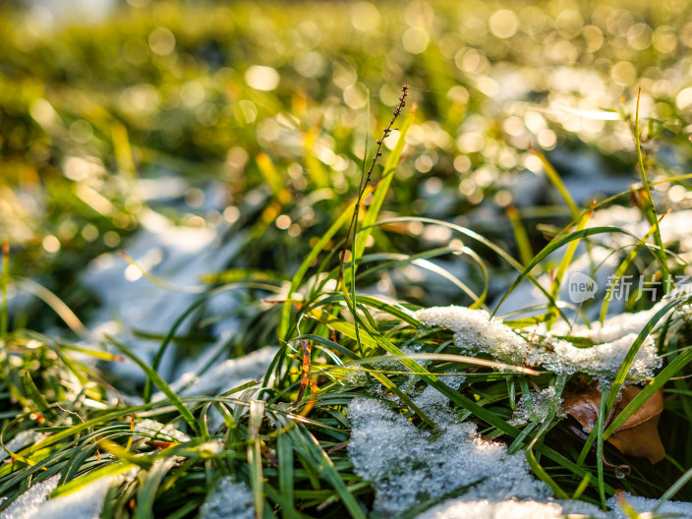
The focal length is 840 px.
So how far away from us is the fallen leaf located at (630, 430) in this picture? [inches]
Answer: 14.9 inches.
